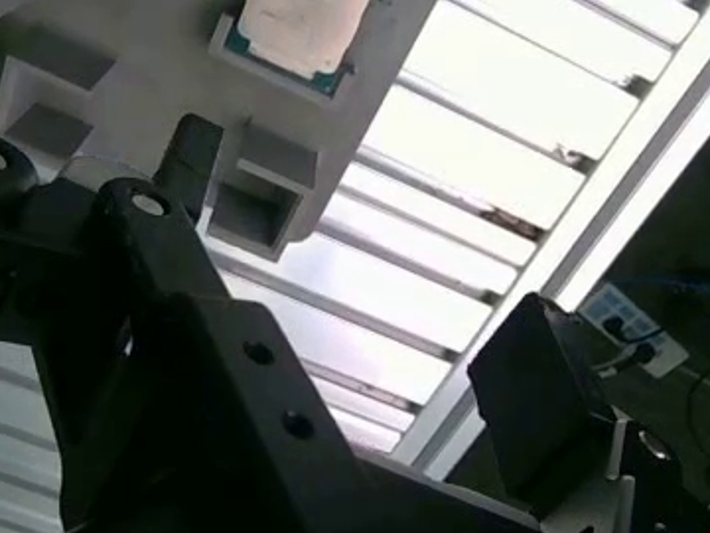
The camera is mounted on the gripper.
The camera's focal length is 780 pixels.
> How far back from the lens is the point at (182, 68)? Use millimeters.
approx. 324 millimeters
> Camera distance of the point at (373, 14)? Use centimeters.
approx. 31.3 centimeters
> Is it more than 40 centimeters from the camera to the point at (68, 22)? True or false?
false
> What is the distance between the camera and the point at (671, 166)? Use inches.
approx. 14.0 inches
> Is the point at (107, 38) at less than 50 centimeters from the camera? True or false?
true
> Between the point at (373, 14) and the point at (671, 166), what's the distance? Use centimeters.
approx. 15.1 centimeters
